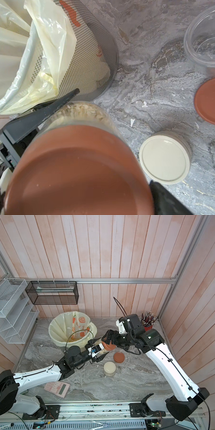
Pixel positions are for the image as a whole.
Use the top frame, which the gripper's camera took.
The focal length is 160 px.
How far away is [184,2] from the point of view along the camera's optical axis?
36.4cm

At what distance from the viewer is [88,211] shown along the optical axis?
3.28 inches

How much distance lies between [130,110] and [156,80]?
0.285 ft

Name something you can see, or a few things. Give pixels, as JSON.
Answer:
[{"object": "grey mesh bin", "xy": [80, 38]}]

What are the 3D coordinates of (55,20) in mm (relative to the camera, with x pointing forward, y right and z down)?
(161, -57, -88)

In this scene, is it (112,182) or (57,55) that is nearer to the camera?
(112,182)

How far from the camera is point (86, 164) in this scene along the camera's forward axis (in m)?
0.078

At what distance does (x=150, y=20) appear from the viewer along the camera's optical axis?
39.2 centimetres

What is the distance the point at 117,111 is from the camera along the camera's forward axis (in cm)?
42.8

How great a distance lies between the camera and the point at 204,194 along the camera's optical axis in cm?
35.3

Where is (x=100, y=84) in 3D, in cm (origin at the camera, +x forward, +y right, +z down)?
(40.7, -2.2, -5.4)

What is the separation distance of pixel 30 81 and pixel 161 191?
181 millimetres

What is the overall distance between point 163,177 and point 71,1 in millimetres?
334

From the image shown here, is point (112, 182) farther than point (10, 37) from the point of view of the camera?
No

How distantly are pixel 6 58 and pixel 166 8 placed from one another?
38.4 centimetres

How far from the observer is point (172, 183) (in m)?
0.304

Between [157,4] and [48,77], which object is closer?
[48,77]

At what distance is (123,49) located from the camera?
1.379 feet
